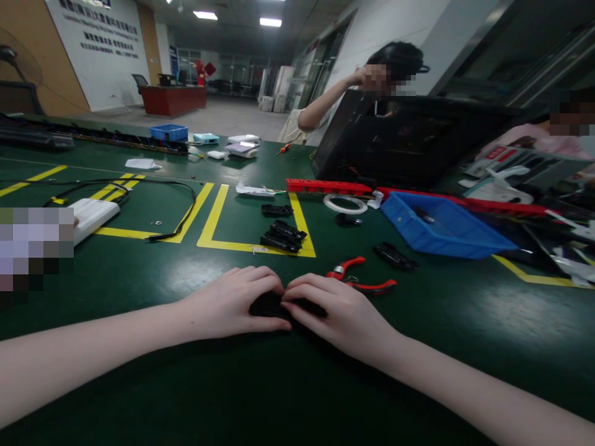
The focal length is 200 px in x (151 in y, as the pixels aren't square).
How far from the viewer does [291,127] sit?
1.331 m

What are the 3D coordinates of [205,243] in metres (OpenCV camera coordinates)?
(-0.151, 0.047, 0.304)

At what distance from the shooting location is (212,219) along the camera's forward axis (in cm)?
36.4

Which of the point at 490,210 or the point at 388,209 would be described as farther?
the point at 490,210

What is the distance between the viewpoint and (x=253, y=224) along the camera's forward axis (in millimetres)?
380

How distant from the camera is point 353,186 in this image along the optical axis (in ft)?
1.808

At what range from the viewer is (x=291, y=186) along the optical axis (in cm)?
50.7

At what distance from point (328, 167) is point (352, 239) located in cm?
34.1

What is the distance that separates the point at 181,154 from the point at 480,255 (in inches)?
32.41

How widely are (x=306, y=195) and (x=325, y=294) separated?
1.256ft

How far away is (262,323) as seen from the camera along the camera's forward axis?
0.212 metres

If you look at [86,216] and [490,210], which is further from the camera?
[490,210]

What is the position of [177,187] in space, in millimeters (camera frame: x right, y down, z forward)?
(-284, -114, 419)

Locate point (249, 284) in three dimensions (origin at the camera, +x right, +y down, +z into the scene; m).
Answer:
(-0.052, 0.090, 0.211)

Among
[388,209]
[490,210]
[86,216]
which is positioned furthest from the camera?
[490,210]

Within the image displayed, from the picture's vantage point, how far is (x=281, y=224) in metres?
0.388

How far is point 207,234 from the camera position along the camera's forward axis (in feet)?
1.067

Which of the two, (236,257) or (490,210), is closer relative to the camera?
(236,257)

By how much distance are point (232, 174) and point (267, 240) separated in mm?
351

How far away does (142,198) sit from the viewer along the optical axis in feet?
1.164

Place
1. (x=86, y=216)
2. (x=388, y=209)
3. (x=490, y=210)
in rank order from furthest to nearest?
(x=490, y=210), (x=388, y=209), (x=86, y=216)

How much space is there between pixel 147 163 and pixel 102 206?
289 mm

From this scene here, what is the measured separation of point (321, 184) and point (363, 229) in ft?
0.560
